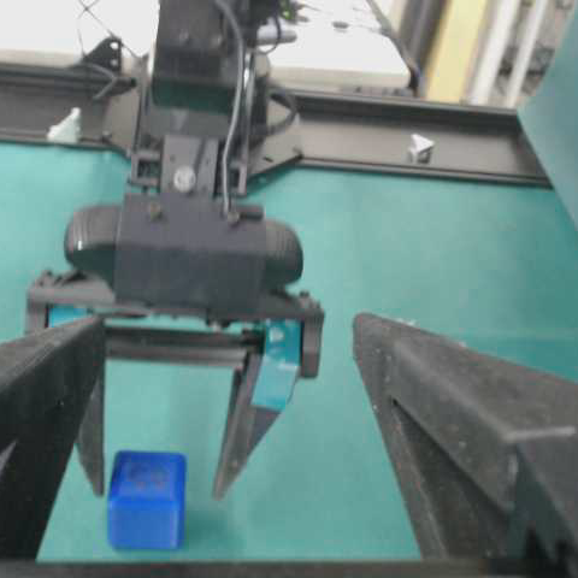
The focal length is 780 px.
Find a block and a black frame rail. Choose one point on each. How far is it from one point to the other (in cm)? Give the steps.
Block: at (147, 499), depth ≈ 37.8 cm
Black frame rail: at (403, 145), depth ≈ 81.7 cm
Gap across the image ≈ 33.5 cm
Depth gap = 81.7 - 37.8 = 43.9 cm
Distance = sqrt(gap across the image^2 + depth gap^2) = sqrt(33.5^2 + 43.9^2) = 55.2 cm
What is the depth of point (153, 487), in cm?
38.3
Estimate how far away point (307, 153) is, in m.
0.773
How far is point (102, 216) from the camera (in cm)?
29.6
